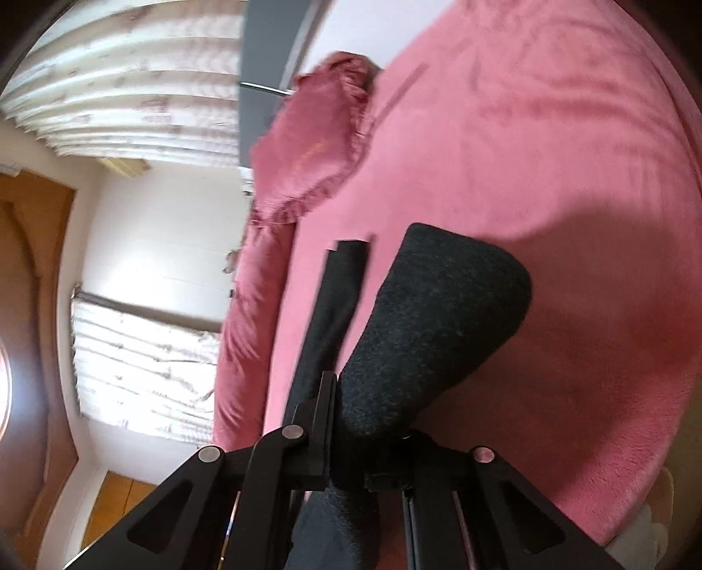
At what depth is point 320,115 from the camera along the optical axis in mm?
585

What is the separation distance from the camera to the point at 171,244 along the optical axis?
242.7cm

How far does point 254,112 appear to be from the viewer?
873 mm

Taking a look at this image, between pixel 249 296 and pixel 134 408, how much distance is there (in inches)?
110.60

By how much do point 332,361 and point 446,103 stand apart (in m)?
0.389

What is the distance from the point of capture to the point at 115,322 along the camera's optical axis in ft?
7.002

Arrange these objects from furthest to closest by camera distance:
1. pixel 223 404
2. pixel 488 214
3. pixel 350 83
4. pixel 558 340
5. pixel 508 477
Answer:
1. pixel 223 404
2. pixel 350 83
3. pixel 488 214
4. pixel 558 340
5. pixel 508 477

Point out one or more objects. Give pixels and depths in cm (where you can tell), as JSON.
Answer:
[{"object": "pants", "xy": [435, 325]}, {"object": "frilled pink pillow", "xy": [316, 145], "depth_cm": 62.0}]

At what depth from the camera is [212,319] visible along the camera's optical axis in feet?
8.784

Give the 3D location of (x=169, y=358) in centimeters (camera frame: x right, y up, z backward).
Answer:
(-186.2, -55.5, -237.6)

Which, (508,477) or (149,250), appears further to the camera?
(149,250)

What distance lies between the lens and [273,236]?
39.92 inches

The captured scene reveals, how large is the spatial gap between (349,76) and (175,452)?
3965 millimetres

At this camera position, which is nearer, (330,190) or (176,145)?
(330,190)

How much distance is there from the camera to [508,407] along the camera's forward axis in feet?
0.446

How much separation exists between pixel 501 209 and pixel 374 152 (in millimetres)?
357

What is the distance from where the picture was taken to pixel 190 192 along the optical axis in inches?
94.76

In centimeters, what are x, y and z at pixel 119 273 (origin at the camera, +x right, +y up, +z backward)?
(-253.4, 36.5, -223.6)
